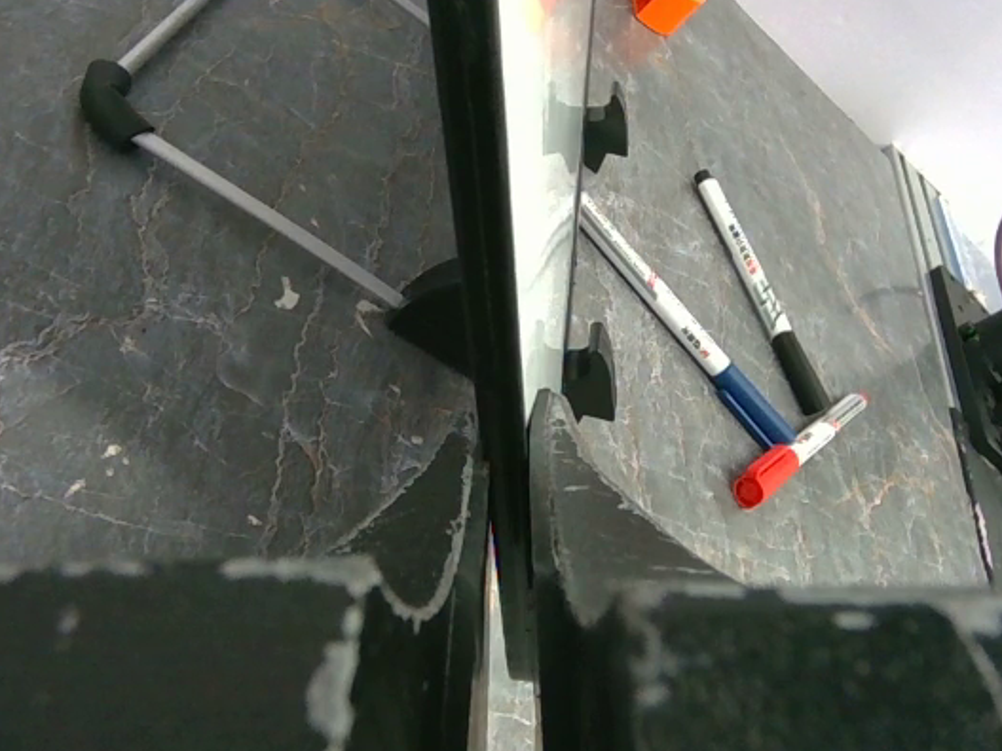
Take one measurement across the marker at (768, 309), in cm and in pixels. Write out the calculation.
Physical span ≈ 13.8 cm
Edge pixels: (699, 171), (820, 412)
Span in the image = √((820 - 699)² + (412 - 171)²) = 270 px
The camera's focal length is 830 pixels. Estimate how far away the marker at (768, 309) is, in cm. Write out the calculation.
Depth = focal length · physical span / span in the image = 830 · 13.8 / 270 = 42.4 cm
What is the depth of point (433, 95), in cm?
32.3
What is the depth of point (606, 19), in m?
0.487
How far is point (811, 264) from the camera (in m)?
0.487
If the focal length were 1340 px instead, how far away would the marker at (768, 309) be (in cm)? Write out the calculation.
Depth = focal length · physical span / span in the image = 1340 · 13.8 / 270 = 68.5 cm
